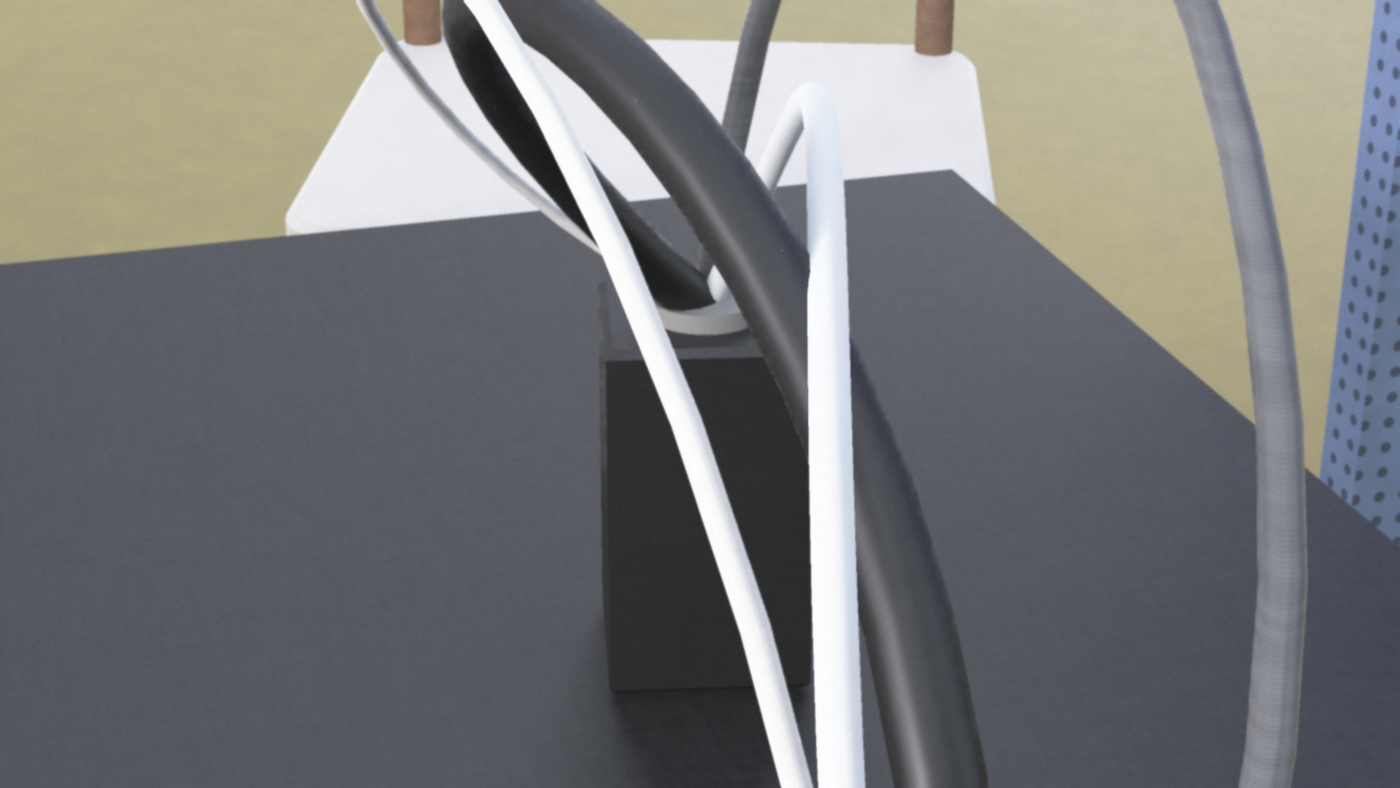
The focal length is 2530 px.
Pixel (x=837, y=503) is at a depth of 34.1 cm.
The segment joining pixel (x=918, y=196) and pixel (x=938, y=734) has a length of 68.8 cm.
The scene depth at pixel (x=938, y=734) is 34.8 cm.
The direct distance between pixel (x=1258, y=526) and pixel (x=1334, y=84) works out to 305.5 cm.
By my estimate, pixel (x=686, y=247) is 97.0 cm from the camera.
The straight-line distance between pixel (x=893, y=407) and pixel (x=837, y=503) is 49.8 cm.
The distance between the lens and pixel (x=893, y=407) is 83.7 cm.
From where the picture was taken, pixel (x=1258, y=526) is about 39.4 cm away.
